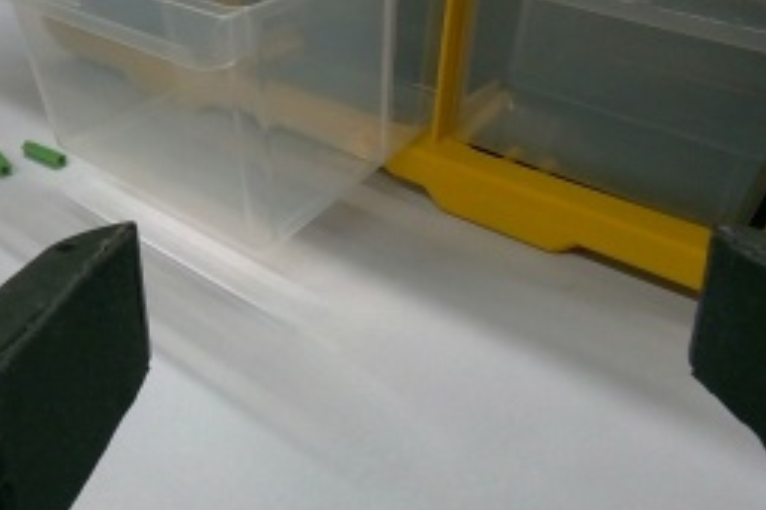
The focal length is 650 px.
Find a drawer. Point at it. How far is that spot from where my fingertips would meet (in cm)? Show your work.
Where the fingertips would meet: pixel (413, 249), depth ≈ 11.2 cm
Drawer: pixel (210, 46), depth ≈ 15.5 cm
Ahead = object depth − fingertip depth = 15.5 − 11.2 = 4.3 cm
Right of the fingertips ≈ -4.5 cm
Down from the fingertips ≈ -4.6 cm
Straight-line distance = √(ahead² + right² + down²) = √(4.3² + (-4.5)² + (-4.6)²) = 7.7 cm
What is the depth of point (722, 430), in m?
0.181
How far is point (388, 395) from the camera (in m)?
0.188
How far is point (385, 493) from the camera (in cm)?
16.3
